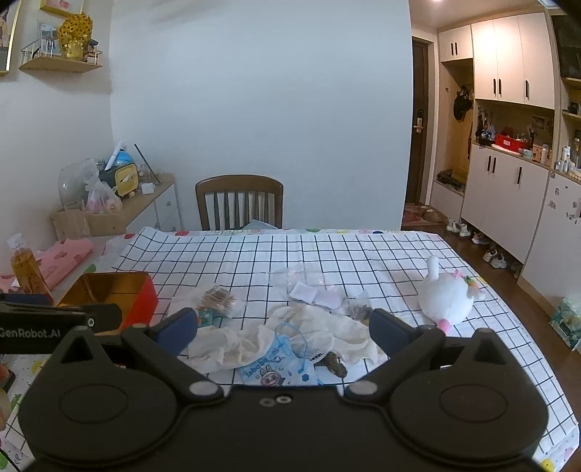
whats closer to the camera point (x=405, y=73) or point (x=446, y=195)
Closer: point (x=405, y=73)
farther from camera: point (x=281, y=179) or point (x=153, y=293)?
Point (x=281, y=179) is deeper.
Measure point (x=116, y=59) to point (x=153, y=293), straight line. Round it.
The distance is about 4ft.
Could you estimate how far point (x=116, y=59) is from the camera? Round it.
Approximately 3ft.
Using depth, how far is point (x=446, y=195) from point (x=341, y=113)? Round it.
Close to 7ft.
